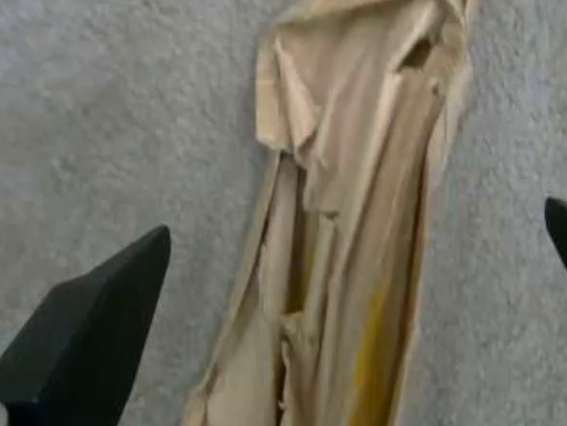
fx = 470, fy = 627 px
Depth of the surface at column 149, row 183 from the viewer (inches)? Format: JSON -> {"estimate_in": 7.0}
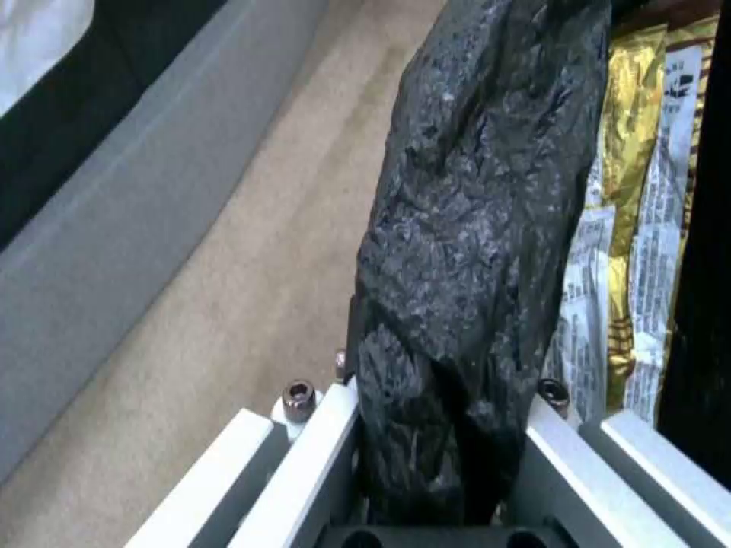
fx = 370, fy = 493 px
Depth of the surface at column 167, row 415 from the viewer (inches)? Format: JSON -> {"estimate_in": 19.7}
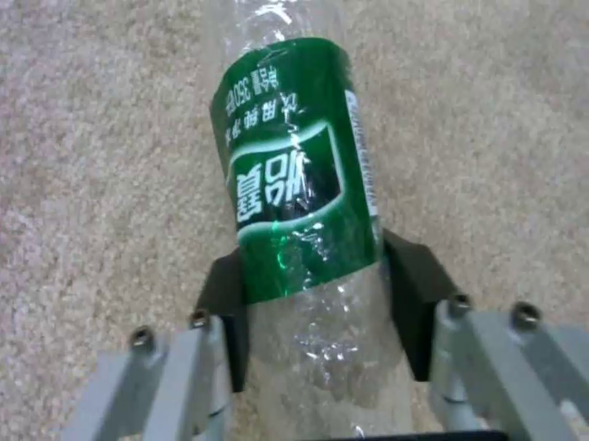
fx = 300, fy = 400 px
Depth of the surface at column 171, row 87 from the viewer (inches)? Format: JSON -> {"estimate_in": 6.2}
